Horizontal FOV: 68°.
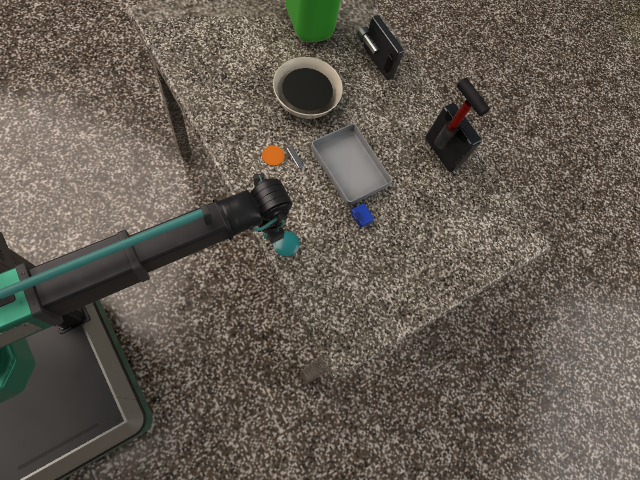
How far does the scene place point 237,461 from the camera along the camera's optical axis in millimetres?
1739

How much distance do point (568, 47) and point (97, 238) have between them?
2.612m

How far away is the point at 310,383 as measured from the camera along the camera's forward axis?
1864 millimetres

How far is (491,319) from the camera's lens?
6.726 feet

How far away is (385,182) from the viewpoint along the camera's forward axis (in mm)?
1290

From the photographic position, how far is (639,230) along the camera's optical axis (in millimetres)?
2301

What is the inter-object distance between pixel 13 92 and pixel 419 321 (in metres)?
2.046

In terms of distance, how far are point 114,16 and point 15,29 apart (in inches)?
17.47

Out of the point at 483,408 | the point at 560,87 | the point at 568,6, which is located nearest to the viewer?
the point at 483,408

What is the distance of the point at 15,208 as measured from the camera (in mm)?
1944

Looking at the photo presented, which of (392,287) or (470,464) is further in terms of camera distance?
(470,464)

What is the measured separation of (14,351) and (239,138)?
712 millimetres

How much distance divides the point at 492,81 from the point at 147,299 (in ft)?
6.562

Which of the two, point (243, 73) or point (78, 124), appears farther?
point (78, 124)

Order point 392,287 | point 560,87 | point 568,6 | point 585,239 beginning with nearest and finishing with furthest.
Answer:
point 392,287
point 585,239
point 560,87
point 568,6

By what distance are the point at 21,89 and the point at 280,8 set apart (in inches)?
54.59

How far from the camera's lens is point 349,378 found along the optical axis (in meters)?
1.890

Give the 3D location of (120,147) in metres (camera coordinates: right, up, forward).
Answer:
(-0.875, 0.406, 2.095)

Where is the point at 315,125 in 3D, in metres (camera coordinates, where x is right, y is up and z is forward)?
(-0.012, 0.318, 1.326)

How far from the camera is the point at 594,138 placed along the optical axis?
8.052 ft

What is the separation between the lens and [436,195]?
1.301 metres

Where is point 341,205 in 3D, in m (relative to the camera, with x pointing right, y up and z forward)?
(0.056, 0.091, 1.253)

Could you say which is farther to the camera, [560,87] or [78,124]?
[560,87]
